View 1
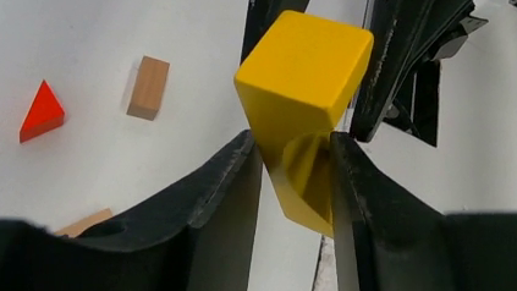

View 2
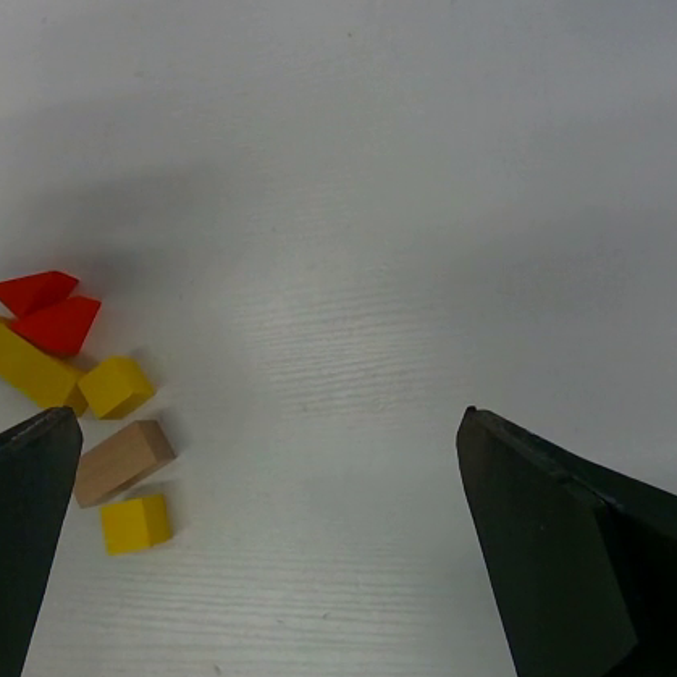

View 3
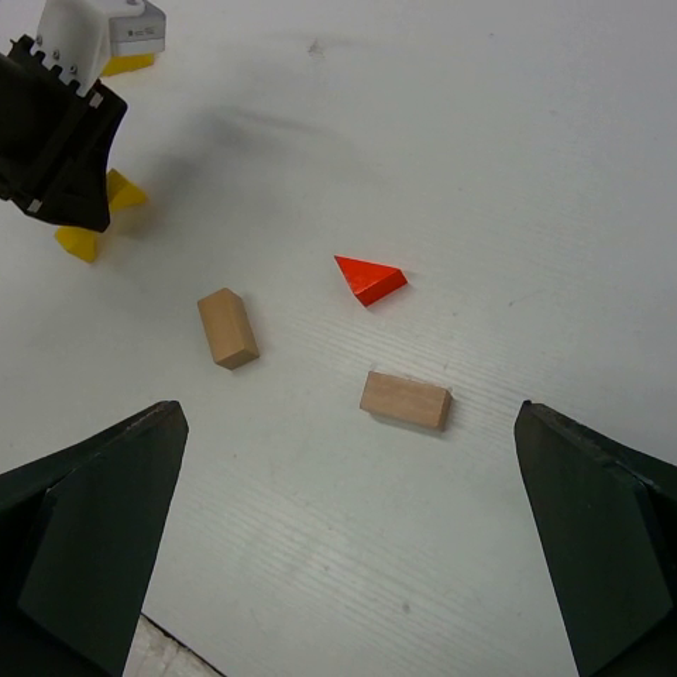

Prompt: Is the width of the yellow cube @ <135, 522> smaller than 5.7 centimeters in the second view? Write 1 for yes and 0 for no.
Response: 1

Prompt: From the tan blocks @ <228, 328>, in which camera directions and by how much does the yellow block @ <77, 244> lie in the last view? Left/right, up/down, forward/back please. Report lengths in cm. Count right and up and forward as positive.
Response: -13.6, 6.8, 6.6

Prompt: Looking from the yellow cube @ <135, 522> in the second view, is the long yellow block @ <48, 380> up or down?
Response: up

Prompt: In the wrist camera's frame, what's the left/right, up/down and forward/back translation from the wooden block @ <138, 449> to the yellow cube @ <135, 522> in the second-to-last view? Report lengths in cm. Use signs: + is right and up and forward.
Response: -0.1, -3.5, -0.5

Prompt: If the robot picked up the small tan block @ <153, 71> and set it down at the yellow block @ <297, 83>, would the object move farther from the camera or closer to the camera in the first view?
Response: closer

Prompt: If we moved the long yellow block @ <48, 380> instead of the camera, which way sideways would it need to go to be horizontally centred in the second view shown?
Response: right

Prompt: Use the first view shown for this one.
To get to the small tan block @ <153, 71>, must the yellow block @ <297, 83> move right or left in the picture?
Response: left

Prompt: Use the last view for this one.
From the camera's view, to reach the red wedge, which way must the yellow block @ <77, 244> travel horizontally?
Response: right

